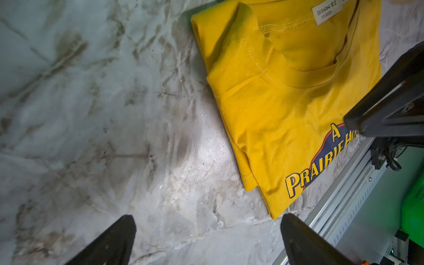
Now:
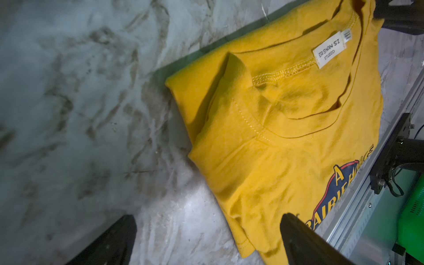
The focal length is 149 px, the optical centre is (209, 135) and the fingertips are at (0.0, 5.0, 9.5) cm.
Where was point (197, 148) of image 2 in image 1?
[214, 71]
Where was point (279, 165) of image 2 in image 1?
[280, 108]
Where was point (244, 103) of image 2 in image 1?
[251, 42]
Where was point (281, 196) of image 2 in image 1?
[281, 138]
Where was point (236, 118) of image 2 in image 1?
[245, 53]
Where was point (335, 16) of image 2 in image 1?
out of view
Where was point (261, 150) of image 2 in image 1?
[264, 88]
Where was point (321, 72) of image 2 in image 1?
[319, 30]
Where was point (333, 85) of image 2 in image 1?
[330, 43]
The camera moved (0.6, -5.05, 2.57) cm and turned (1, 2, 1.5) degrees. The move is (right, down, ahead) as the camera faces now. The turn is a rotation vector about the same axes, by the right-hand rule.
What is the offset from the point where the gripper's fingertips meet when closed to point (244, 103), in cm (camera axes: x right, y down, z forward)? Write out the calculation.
Match in image 1: (251, 42)
Lens distortion: small, but non-square pixels can throw off triangulation
Depth by eye ≈ 10.0 cm
Right of the camera = (x - centre x) * depth / focal length = (244 - 209) * 10.0 / 149 = 2.3 cm
Down from the camera = (y - centre y) * depth / focal length = (103 - 135) * 10.0 / 149 = -2.1 cm
Offset = (right, down, depth) - fingertips = (2.3, -2.1, 10.0) - (0.0, 5.0, 9.5) = (2.3, -7.1, 0.5) cm
Is that point where the fingertips would close? no
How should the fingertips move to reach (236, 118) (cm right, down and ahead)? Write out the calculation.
Match in image 1: (245, 53)
Lens distortion: small
With the camera's turn undone = (245, 53) rotated by (-1, -2, -1.5) degrees = (237, 56)
Shift in y = 56 - 118 = -62 px
Pixels from centre = 56 - 135 = -79 px
Depth = (focal length * move down - pixels from centre * move ahead) / shift = (149 * (-5.05) - (-79) * 2.57) / (-62) = (-752.45 - (-203.03)) / (-62) = -549.42 / (-62) = 8.9 cm
Right of the camera = (x - centre x) * depth / focal length = (236 - 209) * 8.9 / 149 = 1.6 cm
Down from the camera = (y - centre y) * depth / focal length = (118 - 135) * 8.9 / 149 = -1.0 cm
Offset = (right, down, depth) - fingertips = (1.6, -1.0, 8.9) - (0.0, 5.0, 9.5) = (1.6, -6.0, -0.6) cm
Is that point where the fingertips would close? no
